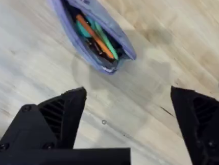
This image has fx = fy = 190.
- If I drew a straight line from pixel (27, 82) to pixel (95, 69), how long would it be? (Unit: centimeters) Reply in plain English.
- It comes to 15.4 cm.
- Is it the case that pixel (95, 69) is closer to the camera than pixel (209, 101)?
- Nope
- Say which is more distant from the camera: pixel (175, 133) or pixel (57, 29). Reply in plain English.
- Looks like pixel (175, 133).
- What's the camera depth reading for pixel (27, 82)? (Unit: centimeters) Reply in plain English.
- Looks like 43.9 cm.
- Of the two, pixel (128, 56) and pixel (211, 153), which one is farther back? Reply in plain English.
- Pixel (128, 56) is further.
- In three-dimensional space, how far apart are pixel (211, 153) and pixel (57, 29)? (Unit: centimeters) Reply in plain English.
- It comes to 38.8 cm.
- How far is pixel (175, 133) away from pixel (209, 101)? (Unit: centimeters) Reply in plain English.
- Straight line: 39.7 cm.
